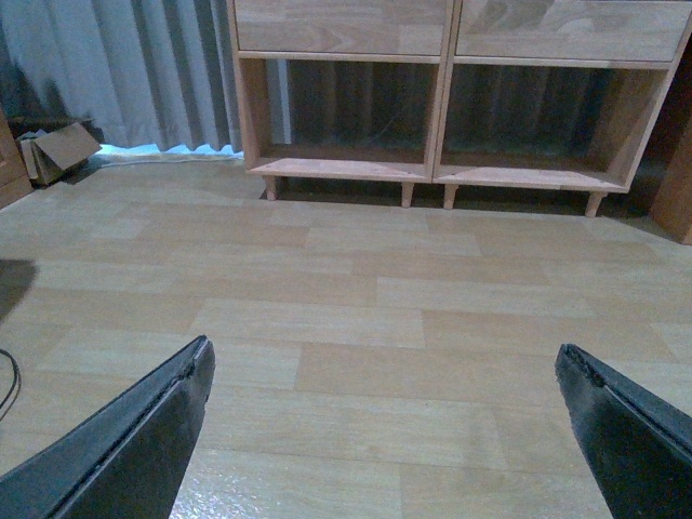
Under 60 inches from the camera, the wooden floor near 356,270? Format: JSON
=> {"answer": true}
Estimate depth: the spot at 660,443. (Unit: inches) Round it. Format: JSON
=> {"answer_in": 3}
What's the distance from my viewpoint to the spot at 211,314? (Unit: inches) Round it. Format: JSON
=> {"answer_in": 36}
